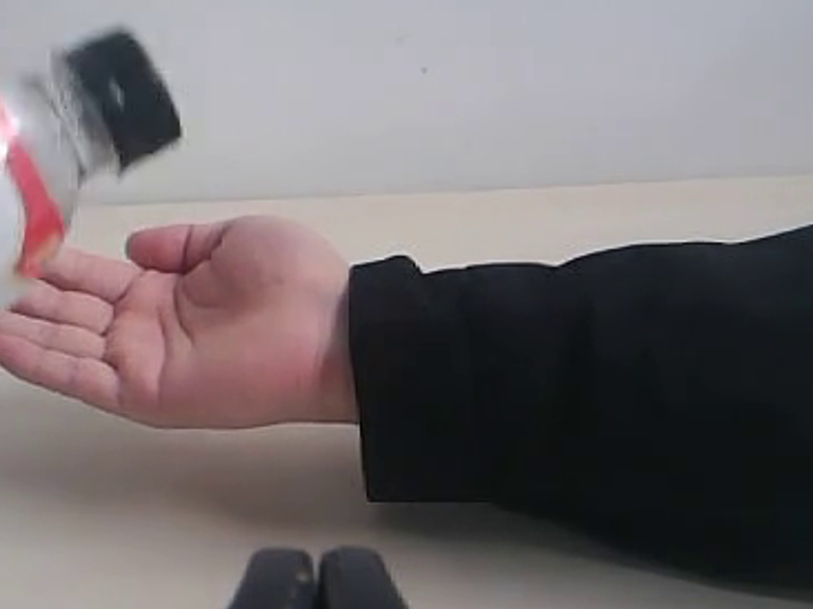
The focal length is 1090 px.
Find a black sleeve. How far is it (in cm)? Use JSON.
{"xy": [789, 410], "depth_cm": 33.6}
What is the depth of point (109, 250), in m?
0.643
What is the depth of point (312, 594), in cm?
10.3
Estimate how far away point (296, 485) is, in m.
0.451
